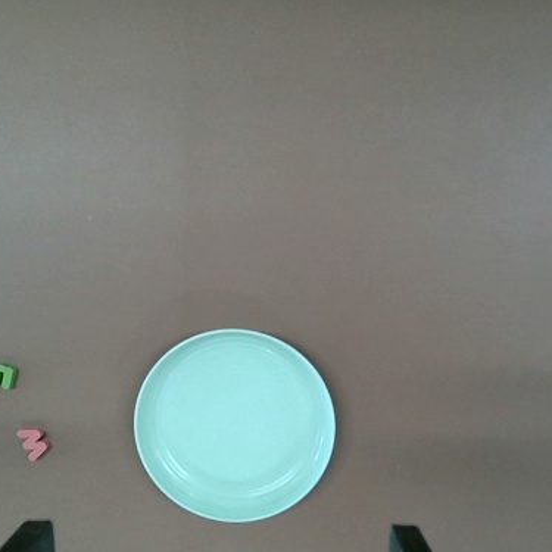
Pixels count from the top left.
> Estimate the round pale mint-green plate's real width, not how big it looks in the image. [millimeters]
Probably around 198 mm.
